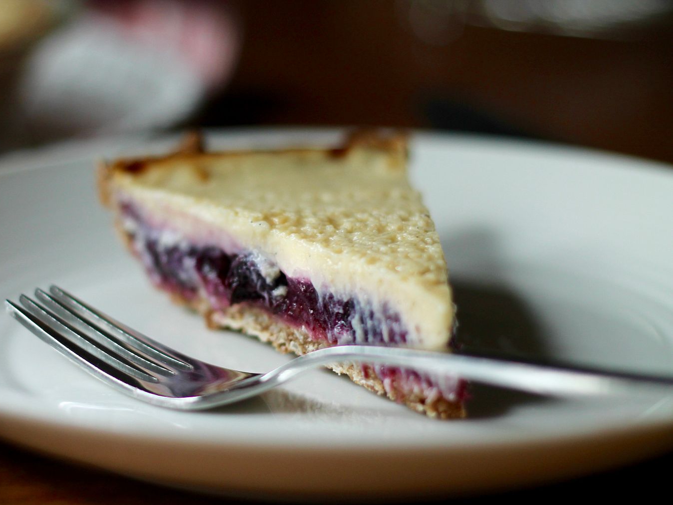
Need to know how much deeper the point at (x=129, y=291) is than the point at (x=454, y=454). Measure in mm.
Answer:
109 mm
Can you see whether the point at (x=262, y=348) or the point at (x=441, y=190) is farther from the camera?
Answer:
The point at (x=441, y=190)
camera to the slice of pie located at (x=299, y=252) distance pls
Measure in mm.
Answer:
269 mm
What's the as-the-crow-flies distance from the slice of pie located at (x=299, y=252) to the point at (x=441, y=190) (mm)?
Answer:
103 mm
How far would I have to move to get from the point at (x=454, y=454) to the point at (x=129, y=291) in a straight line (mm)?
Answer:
132 mm
